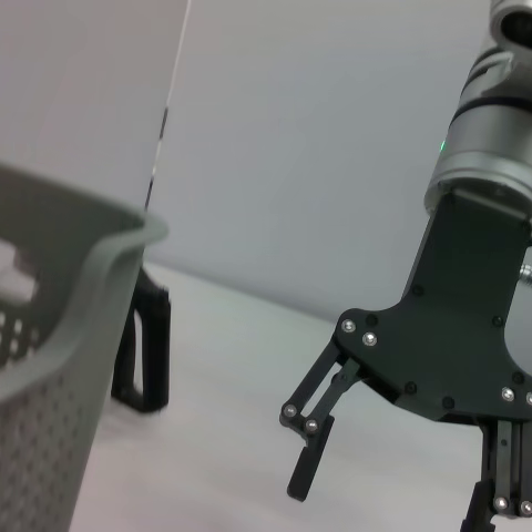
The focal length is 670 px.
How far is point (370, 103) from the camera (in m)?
0.814
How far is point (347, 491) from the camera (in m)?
0.486
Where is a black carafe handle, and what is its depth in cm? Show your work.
Location: (144, 344)
Endpoints: (137, 411), (155, 283)
Size in the image = √((155 - 137)² + (411 - 283)²) = 129 px
Physical size ≈ 9.3 cm
Distance from the camera = focal length × physical size / size in the image = 670 × 9.3 / 129 = 48.3 cm
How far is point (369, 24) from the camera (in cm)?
79.2
